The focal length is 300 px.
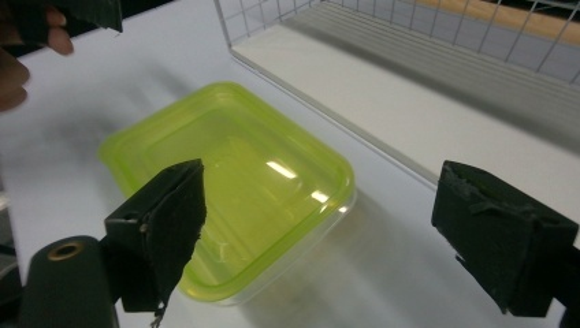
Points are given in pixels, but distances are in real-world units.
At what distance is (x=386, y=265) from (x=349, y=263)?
2.2 centimetres

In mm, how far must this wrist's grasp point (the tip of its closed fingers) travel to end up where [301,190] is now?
113

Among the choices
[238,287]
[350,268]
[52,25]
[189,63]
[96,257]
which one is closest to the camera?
[96,257]

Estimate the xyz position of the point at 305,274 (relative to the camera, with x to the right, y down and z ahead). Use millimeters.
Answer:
(10, 69, 185)

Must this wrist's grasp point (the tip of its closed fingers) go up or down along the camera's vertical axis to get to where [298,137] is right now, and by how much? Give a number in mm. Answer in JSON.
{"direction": "up", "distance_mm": 27}

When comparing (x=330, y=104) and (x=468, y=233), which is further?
(x=330, y=104)

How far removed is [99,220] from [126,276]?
0.649 ft

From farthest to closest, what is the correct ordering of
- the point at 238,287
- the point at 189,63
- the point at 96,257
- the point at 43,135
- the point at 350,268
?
the point at 189,63
the point at 43,135
the point at 350,268
the point at 238,287
the point at 96,257

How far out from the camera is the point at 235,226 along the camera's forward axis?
0.693 feet

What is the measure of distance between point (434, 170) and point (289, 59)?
0.626 ft

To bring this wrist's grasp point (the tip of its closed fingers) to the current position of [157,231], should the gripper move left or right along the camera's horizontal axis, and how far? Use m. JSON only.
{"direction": "left", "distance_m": 0.038}

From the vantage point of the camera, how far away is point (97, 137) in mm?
292

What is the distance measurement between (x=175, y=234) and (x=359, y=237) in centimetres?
14.7

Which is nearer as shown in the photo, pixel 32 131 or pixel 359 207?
pixel 359 207

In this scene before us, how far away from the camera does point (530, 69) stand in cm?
26.7

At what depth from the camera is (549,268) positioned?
0.200 feet

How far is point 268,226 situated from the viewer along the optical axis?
0.208 m

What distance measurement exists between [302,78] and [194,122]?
114mm

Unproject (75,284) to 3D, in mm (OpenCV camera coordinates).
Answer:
(-37, 21, 51)

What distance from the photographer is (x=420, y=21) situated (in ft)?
1.146

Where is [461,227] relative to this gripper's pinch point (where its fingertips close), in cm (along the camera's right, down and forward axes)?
(3.7, 1.0, -3.5)

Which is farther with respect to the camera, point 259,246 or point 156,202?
point 259,246

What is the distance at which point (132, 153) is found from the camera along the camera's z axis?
26.1cm

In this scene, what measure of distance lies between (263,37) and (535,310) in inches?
13.97

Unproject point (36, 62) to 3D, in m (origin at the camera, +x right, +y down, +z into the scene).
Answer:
(-0.352, -0.141, 0.410)

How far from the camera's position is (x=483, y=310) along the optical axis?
162 millimetres

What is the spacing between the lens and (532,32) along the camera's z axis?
0.318m
